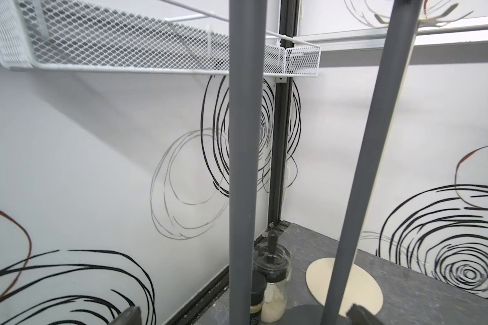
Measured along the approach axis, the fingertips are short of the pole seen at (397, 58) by 13.8 centimetres.
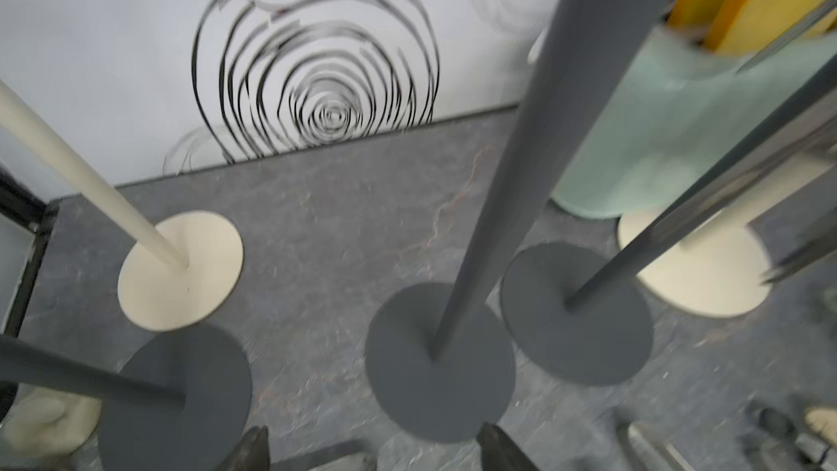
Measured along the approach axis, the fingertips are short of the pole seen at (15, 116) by 16.2 centimetres.
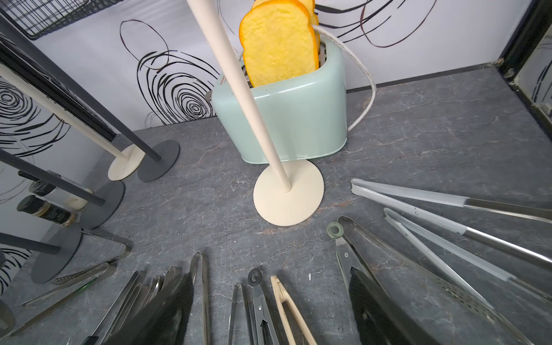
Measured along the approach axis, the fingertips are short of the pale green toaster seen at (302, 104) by 23.7 centimetres.
